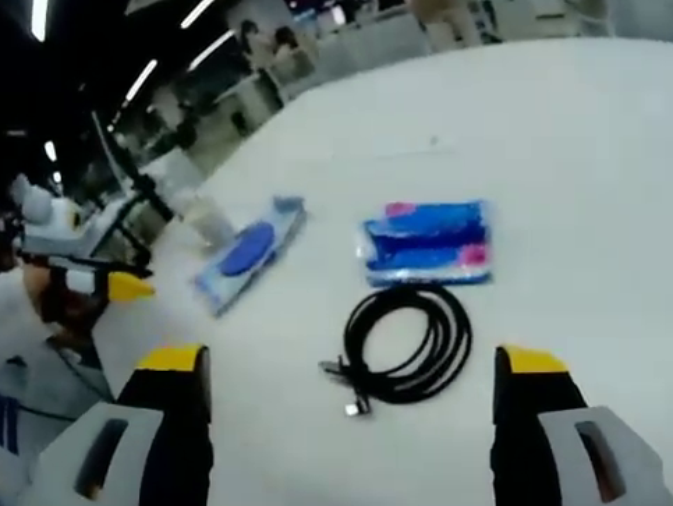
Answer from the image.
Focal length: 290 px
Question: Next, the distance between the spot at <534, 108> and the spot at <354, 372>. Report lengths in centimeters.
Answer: 47.3 cm or so.

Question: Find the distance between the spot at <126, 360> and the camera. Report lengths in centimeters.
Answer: Looks like 41.2 cm.

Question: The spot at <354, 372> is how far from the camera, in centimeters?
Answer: It's about 23.0 cm away.

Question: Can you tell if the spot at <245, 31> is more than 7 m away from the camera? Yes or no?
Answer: no

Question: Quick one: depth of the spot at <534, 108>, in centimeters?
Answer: 36.3 cm from the camera.

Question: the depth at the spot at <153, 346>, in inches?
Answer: Somewhere near 15.9 in.

